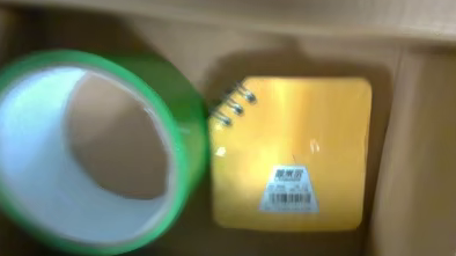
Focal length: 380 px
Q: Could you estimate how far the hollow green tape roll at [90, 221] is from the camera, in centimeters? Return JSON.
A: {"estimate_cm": 18.5}
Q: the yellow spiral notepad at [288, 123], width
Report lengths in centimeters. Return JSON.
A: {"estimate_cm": 7.9}
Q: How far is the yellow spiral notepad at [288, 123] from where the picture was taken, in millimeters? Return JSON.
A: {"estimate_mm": 185}
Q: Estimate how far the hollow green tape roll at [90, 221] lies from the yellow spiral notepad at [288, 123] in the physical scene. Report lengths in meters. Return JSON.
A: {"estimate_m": 0.109}
